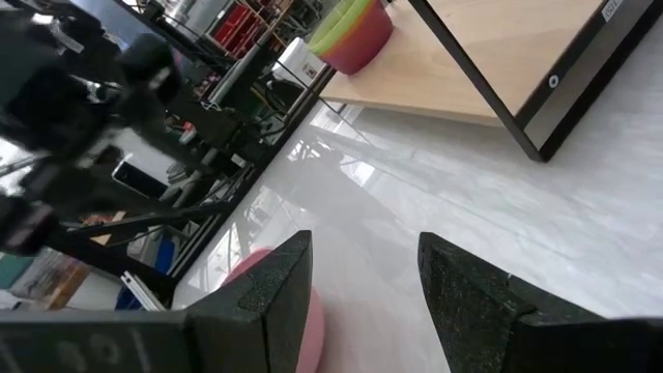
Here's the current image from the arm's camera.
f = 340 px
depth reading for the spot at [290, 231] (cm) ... 48.2
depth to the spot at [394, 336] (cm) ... 25.1
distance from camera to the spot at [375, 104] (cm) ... 40.0
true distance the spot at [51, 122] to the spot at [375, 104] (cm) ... 30.2
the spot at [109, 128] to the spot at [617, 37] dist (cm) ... 37.8
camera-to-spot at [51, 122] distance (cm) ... 21.3
